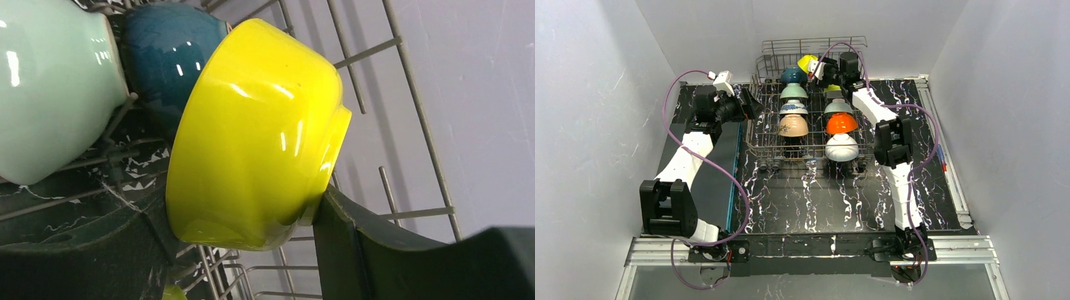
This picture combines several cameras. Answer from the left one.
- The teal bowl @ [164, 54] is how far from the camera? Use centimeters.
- It's 21.5 centimeters away.
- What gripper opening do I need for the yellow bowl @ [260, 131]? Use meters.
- It measures about 0.060 meters.
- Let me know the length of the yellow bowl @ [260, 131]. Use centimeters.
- That's around 9.0 centimeters.
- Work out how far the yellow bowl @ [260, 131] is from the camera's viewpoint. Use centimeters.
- Depth: 10.3 centimeters.
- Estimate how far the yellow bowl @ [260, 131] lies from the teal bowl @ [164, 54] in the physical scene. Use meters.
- They're about 0.145 meters apart.
